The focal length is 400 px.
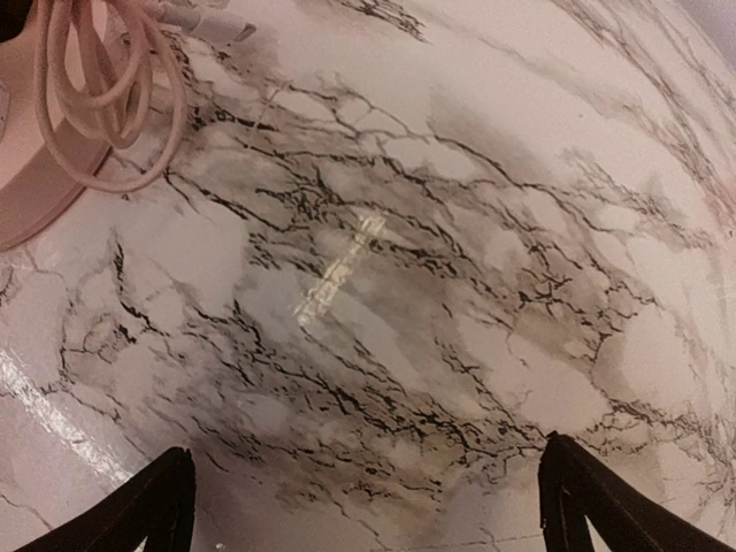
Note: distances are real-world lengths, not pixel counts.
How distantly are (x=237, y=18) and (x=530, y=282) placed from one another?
144 mm

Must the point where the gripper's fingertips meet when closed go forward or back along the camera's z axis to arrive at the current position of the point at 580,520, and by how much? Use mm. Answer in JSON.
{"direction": "back", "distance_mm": 17}

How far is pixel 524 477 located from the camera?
0.378 feet

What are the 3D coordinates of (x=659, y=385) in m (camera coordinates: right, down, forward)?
(0.133, 0.050, 0.136)

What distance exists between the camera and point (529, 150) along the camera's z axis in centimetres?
13.9

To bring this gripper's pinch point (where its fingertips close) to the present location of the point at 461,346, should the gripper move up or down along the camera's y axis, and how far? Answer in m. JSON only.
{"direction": "up", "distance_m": 0.029}

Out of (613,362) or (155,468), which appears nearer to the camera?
(155,468)

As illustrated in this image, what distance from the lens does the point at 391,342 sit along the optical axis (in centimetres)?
11.4

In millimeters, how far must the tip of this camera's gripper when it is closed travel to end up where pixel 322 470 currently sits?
16

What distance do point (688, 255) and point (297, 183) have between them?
0.630 ft

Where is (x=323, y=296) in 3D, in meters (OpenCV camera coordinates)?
(-0.010, 0.007, 0.113)

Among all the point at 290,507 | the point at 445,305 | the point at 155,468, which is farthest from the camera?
the point at 445,305

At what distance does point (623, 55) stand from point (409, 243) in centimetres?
19.3

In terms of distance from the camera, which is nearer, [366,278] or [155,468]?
[155,468]

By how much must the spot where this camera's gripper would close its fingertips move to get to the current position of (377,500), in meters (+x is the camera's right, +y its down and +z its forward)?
(0.004, 0.016, 0.011)

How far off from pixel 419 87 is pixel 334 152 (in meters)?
0.044

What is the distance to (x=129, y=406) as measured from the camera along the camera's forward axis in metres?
0.095

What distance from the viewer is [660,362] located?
13.8 centimetres

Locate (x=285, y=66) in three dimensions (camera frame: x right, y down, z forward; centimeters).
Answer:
(-2.5, -7.2, 12.4)

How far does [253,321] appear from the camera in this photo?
10.7cm

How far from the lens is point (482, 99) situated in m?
0.139

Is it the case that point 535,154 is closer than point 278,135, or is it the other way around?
point 278,135

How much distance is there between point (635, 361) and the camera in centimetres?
13.4

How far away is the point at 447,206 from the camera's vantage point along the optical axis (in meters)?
0.126

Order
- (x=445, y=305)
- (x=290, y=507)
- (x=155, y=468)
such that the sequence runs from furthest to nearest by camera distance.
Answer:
(x=445, y=305), (x=290, y=507), (x=155, y=468)

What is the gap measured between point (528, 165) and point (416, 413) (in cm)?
9.8
